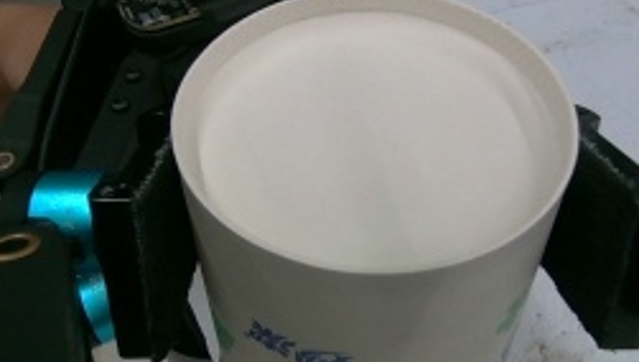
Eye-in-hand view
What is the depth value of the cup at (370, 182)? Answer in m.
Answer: 0.07
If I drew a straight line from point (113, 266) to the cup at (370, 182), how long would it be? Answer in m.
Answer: 0.04
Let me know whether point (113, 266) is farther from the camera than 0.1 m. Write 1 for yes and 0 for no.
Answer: 0
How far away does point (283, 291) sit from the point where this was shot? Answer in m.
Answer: 0.07
